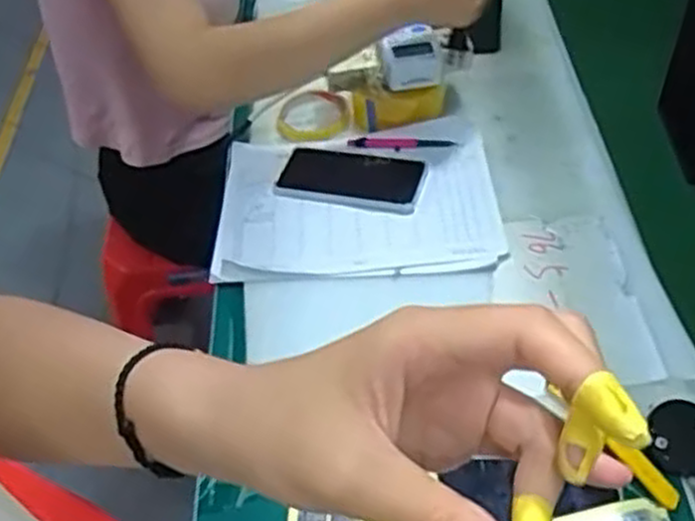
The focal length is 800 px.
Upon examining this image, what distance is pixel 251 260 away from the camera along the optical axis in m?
0.813

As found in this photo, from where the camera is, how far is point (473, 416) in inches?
10.36

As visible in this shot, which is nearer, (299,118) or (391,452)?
(391,452)

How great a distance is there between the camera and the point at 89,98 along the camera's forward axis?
1069 millimetres

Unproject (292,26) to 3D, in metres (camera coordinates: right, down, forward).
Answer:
(-0.056, -0.240, 0.817)

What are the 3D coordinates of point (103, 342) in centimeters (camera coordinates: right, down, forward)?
(-11.1, 3.7, 36.8)

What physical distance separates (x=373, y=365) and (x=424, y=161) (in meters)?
0.685

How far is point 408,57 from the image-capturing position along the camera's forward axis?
857mm

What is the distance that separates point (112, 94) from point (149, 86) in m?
0.049

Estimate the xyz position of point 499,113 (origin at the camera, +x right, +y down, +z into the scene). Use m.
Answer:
(0.183, -0.176, 0.950)

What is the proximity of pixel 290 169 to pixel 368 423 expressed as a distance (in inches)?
27.54

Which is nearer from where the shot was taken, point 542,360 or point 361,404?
point 542,360

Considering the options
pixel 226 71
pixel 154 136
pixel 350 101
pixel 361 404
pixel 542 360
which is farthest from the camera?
pixel 154 136

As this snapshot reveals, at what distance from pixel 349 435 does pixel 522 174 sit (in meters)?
0.689

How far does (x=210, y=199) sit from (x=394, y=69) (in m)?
0.826

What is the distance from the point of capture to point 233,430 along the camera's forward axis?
263mm

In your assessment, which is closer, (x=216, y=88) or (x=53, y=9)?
(x=216, y=88)

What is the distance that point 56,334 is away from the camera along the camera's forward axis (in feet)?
1.235

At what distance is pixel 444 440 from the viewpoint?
0.270 m

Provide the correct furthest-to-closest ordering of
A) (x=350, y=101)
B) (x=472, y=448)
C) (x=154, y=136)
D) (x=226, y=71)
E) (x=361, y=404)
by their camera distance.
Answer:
(x=154, y=136)
(x=350, y=101)
(x=226, y=71)
(x=472, y=448)
(x=361, y=404)

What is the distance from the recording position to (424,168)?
2.914ft

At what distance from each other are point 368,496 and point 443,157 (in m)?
0.712

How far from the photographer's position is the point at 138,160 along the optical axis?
109.4 centimetres
